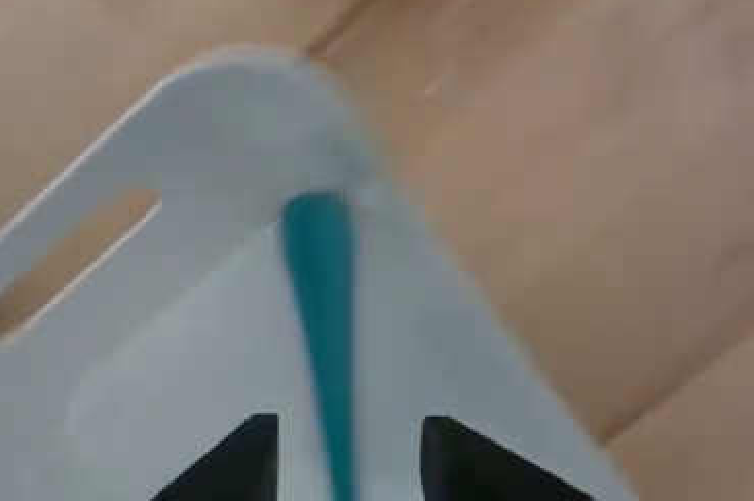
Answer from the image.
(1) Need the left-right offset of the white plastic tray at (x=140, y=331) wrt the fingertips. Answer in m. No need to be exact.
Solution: 0.06 m left
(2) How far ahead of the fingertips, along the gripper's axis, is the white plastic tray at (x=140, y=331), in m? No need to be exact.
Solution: 0.10 m
